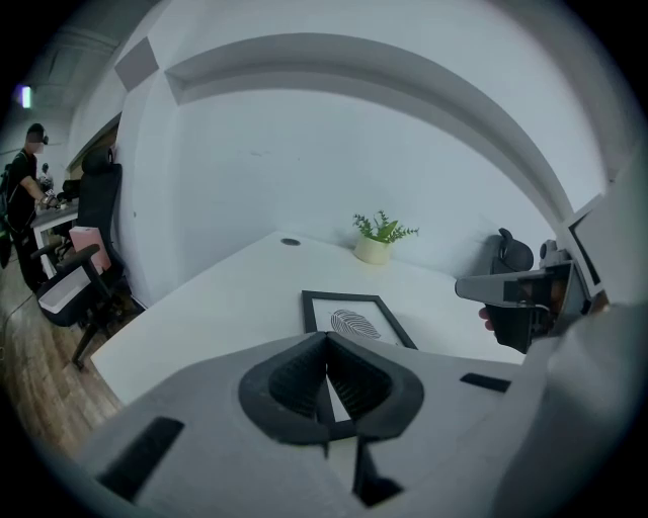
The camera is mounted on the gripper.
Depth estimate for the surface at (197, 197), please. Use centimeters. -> approximately 57.8 centimeters
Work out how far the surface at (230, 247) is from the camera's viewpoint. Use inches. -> approximately 25.6 inches
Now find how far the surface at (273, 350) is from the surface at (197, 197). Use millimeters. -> approximately 832 millimeters
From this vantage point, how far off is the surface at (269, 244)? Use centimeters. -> approximately 45.4 centimeters
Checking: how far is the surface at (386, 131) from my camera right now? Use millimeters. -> approximately 440 millimeters
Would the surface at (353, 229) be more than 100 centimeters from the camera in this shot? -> no
